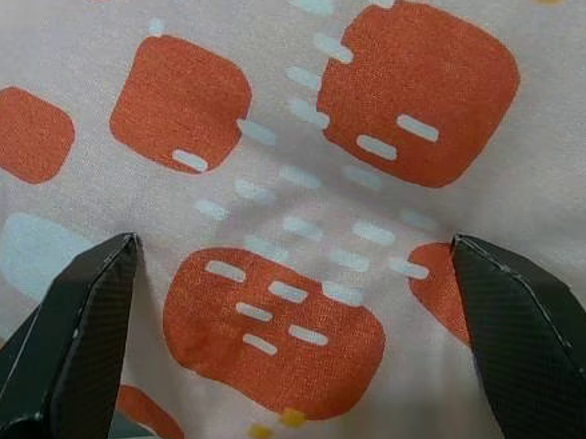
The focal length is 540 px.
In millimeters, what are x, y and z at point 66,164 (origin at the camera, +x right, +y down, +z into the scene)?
(-48, -11, 110)

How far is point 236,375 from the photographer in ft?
0.380

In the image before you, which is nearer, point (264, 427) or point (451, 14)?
point (451, 14)

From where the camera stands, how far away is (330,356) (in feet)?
0.363

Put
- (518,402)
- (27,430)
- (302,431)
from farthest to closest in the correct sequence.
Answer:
(302,431), (518,402), (27,430)

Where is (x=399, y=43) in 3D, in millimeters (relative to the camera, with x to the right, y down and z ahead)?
(18, -30, 93)

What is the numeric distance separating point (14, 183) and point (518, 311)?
0.332ft

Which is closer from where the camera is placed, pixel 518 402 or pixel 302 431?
pixel 518 402

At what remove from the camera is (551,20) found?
90mm

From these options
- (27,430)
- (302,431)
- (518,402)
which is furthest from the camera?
(302,431)

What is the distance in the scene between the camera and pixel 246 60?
0.099 m

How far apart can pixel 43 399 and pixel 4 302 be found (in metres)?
0.066

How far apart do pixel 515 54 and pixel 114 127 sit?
0.077 meters

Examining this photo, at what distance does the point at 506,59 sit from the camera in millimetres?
92

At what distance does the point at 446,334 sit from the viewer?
11.0 centimetres

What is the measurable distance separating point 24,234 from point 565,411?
0.106 m

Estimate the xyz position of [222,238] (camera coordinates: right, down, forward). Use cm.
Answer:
(-1.4, 0.4, 11.0)

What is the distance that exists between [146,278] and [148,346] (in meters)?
0.016

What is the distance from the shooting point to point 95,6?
0.348 ft

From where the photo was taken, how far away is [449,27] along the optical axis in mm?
91

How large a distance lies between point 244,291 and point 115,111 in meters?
0.045

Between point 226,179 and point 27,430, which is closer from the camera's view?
point 27,430

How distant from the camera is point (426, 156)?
3.95 inches
